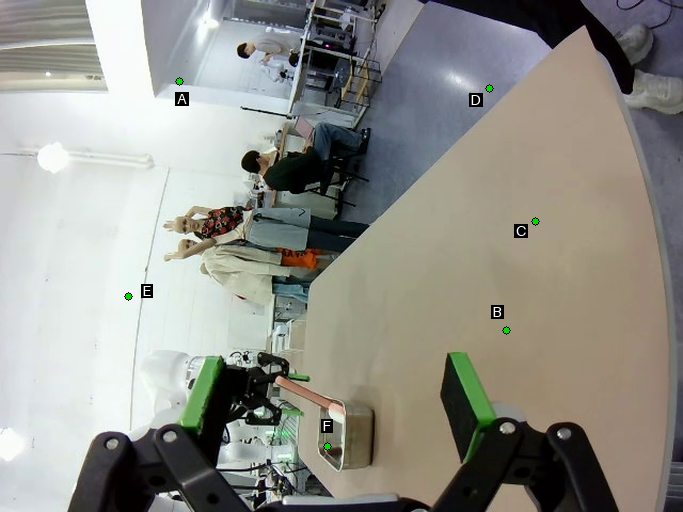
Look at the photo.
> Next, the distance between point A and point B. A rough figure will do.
5154 mm.
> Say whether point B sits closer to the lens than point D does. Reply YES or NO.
YES.
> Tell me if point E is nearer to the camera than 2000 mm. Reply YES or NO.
NO.
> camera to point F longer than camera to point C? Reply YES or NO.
YES.
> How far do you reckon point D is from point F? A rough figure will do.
1823 mm.
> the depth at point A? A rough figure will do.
4319 mm.
